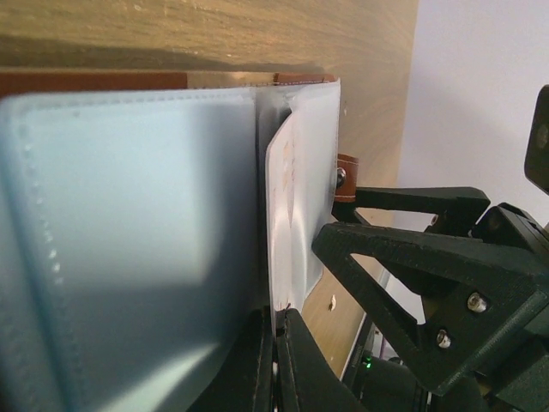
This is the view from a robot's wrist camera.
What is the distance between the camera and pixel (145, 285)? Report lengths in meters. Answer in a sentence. Pixel (145, 285) appears at a camera distance of 0.065 m.
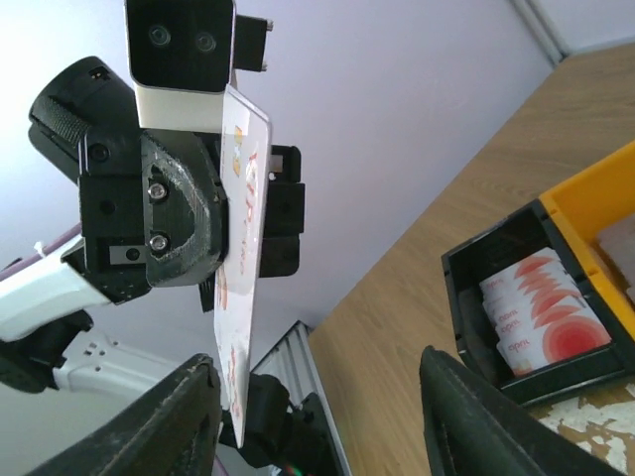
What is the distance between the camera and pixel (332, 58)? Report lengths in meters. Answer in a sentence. Pixel (332, 58) appears at a camera distance of 0.658 m.
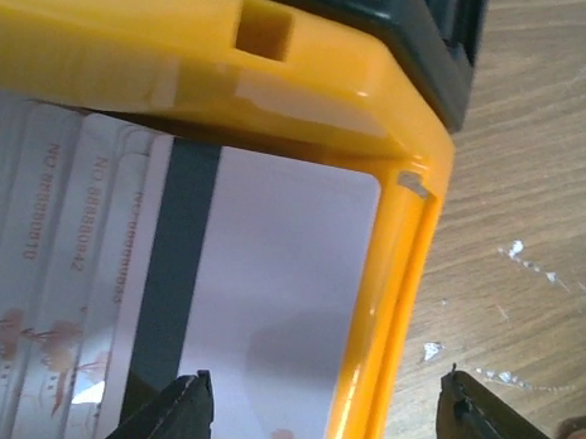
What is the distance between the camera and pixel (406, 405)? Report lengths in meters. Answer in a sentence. Pixel (406, 405) appears at a camera distance of 0.161 m.
